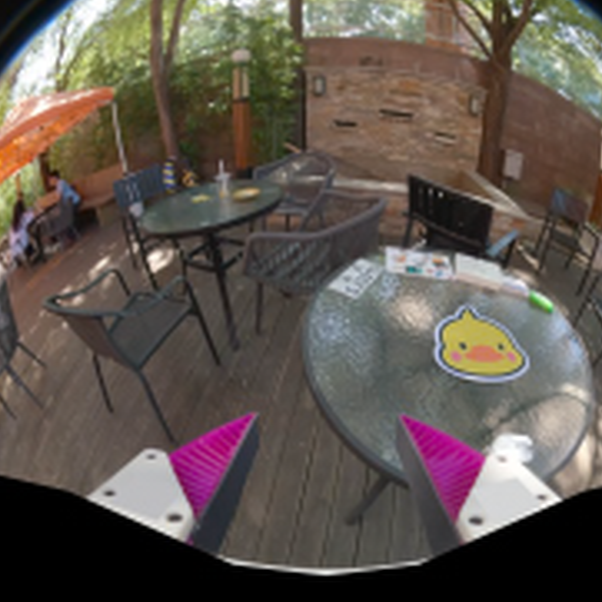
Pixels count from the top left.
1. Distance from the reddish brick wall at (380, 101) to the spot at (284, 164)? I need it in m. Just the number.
2.31
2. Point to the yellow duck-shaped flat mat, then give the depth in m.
(477, 354), 0.54 m
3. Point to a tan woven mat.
Tan woven mat not found
